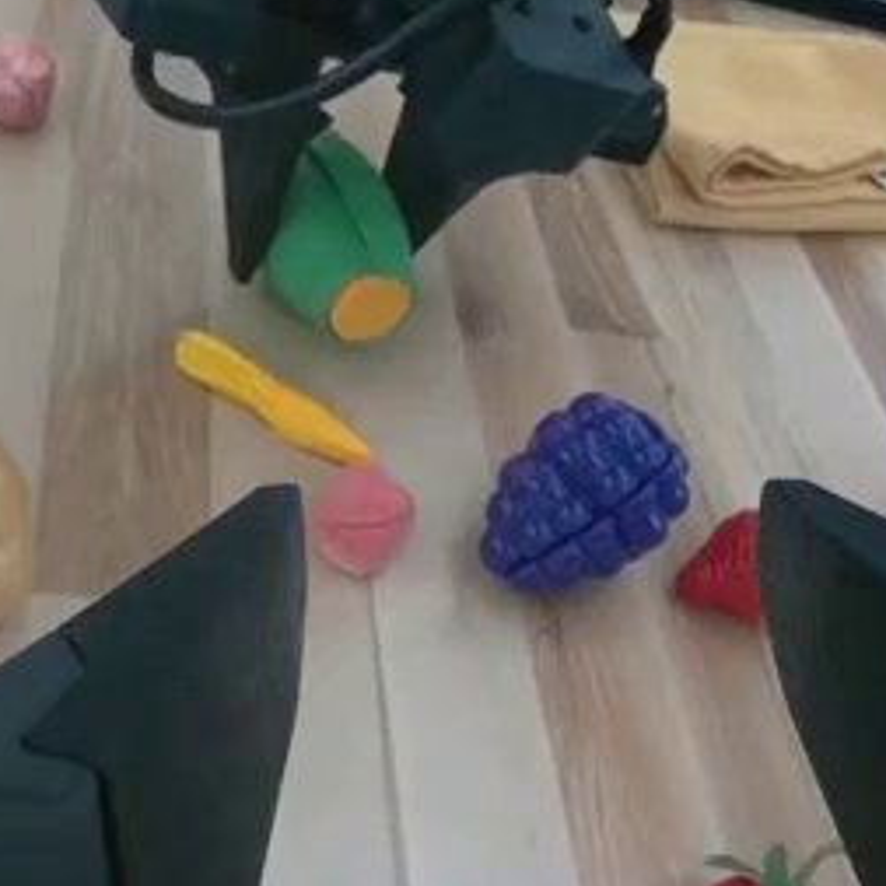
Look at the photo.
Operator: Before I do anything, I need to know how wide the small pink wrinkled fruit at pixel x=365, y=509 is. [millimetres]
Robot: 28 millimetres
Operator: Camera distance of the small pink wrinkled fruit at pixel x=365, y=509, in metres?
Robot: 0.310 metres
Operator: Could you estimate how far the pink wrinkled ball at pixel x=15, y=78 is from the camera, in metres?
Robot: 0.386 metres
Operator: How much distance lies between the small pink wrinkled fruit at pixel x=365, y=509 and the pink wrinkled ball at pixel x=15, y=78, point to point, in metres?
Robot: 0.198 metres
